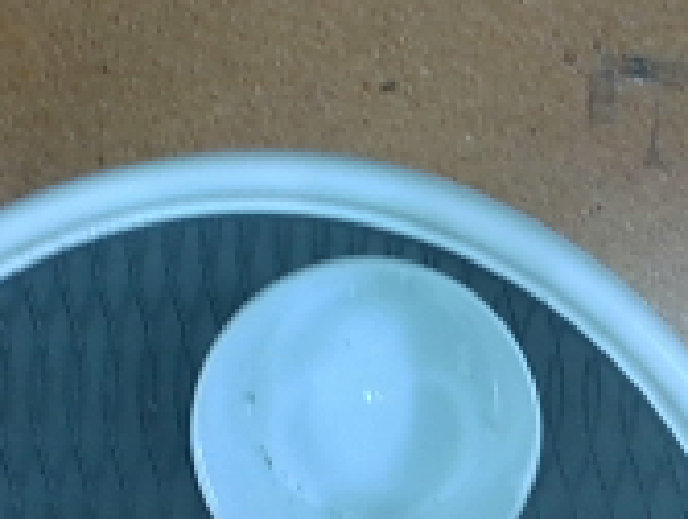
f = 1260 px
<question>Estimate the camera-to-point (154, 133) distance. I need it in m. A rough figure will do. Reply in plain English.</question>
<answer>Estimated at 0.53 m.</answer>
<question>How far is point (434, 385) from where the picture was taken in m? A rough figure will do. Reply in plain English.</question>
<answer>Roughly 0.33 m.</answer>
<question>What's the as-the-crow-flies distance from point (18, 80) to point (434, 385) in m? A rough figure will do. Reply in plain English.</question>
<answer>About 0.28 m, straight-line.</answer>
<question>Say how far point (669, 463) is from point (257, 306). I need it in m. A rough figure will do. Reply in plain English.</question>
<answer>Around 0.14 m.</answer>
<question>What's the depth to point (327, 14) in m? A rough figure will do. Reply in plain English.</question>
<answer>That's 0.53 m.</answer>
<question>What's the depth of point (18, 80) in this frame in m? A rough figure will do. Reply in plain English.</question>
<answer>Point (18, 80) sits about 0.53 m away.</answer>
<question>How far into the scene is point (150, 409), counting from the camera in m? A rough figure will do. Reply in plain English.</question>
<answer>The depth is 0.34 m.</answer>
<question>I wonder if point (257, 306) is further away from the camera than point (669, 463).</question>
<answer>no</answer>
